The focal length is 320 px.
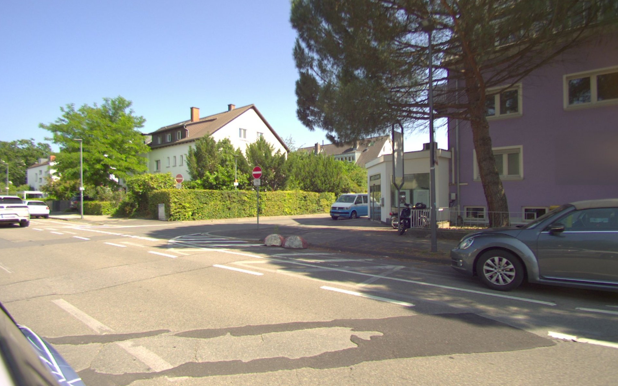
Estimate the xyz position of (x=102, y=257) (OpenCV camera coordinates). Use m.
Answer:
(-5.49, 1.67, 8.52)

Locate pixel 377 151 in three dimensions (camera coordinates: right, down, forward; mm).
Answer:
(11860, -6951, 55945)

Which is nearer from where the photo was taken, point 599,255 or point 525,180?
point 599,255

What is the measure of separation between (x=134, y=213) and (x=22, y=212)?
7.86m

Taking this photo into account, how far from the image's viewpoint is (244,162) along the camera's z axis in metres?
26.1

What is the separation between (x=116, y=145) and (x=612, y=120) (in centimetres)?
3370

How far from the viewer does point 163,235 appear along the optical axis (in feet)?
46.7

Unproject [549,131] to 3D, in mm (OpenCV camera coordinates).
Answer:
(10049, -2485, 13676)

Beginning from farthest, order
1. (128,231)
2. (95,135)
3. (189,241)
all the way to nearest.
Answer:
(95,135)
(128,231)
(189,241)

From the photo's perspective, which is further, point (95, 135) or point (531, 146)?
point (95, 135)

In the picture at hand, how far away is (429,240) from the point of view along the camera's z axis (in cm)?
1041

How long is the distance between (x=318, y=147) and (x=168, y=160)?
3826 centimetres

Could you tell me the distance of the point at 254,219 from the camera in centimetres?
2503

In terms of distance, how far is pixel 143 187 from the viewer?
21432 mm

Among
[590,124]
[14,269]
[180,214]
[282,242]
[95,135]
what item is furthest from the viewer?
[95,135]

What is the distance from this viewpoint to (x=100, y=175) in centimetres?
2953

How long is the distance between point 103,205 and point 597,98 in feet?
109

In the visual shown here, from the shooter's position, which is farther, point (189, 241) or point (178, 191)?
point (178, 191)

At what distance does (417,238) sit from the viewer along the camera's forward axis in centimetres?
1090

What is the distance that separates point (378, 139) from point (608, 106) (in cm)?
940

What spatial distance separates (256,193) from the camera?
26.5 m

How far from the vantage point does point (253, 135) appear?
32.7m

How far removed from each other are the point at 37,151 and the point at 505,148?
9730 centimetres
